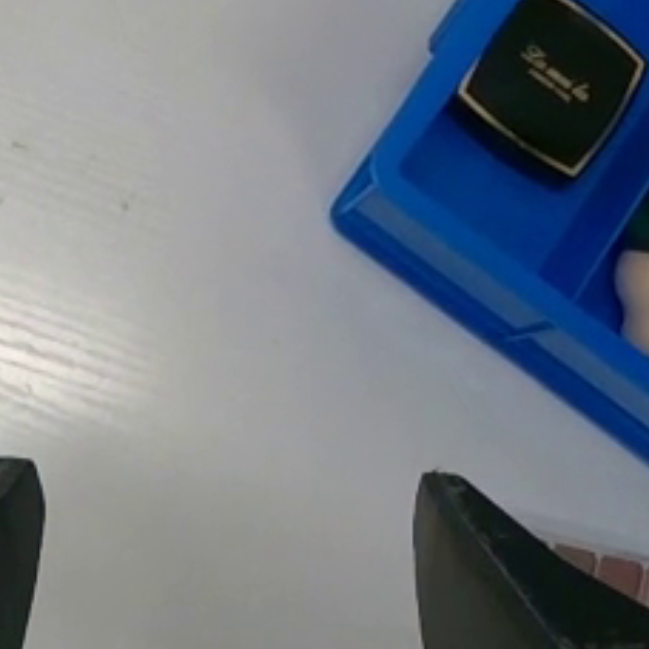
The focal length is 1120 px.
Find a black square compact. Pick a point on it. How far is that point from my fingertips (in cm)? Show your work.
Where the fingertips would meet: pixel (218, 491), depth ≈ 14.9 cm
Black square compact: pixel (550, 81), depth ≈ 44.1 cm
Ahead = object depth - fingertip depth = 44.1 - 14.9 = 29.2 cm
Right of the fingertips ≈ 11.9 cm
Down from the fingertips ≈ -12.9 cm
Total distance = √(ahead² + right² + down²) = √(29.2² + 11.9² + (-12.9)²) = 34.1 cm
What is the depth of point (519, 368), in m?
0.455
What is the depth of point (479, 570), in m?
0.106
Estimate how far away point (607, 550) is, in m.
0.457
